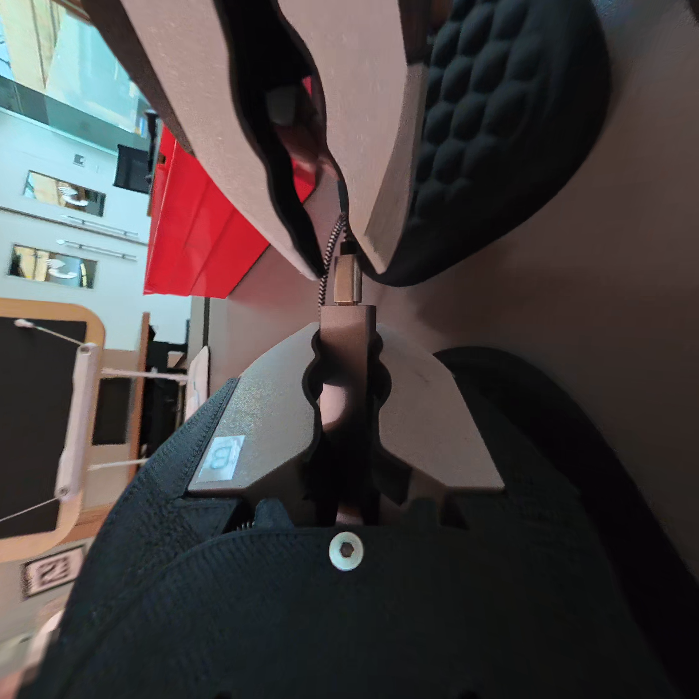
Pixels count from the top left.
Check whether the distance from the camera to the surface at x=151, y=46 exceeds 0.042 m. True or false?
True.
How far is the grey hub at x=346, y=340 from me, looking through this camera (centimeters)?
10.8 cm, roughly.
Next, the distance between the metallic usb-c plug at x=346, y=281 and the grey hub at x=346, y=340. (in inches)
Straight line: 0.8 in.
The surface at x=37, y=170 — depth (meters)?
That's 3.878 m.
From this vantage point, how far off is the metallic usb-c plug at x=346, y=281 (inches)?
Depth: 4.2 in.
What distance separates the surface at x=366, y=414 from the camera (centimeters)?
It's about 10.9 cm away.
